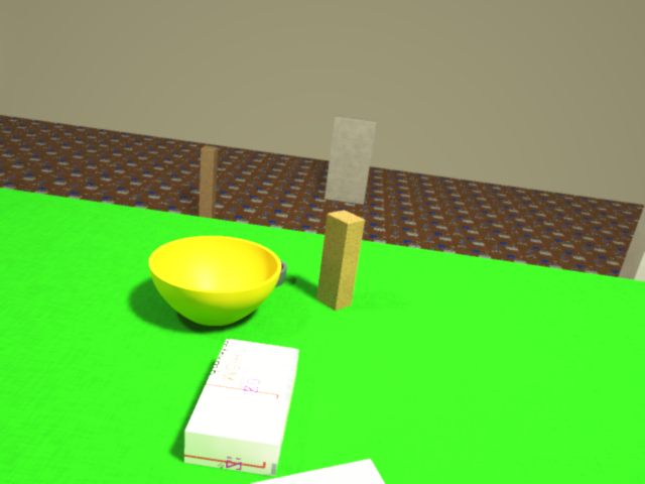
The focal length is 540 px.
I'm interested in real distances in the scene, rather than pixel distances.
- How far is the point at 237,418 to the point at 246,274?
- 21 centimetres
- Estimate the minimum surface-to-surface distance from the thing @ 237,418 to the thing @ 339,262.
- 12 centimetres
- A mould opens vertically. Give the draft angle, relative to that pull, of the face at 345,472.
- 90°
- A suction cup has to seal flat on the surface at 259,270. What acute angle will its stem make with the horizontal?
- 27°
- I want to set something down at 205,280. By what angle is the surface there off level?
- 48°
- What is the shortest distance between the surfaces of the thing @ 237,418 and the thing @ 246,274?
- 3 centimetres
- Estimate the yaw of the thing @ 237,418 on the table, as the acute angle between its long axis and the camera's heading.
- 2°
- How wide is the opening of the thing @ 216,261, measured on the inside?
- 11 centimetres
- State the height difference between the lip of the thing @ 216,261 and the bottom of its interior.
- 5 centimetres
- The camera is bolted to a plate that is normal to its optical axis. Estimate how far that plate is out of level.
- 68°
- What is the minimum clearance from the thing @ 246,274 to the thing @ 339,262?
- 5 centimetres
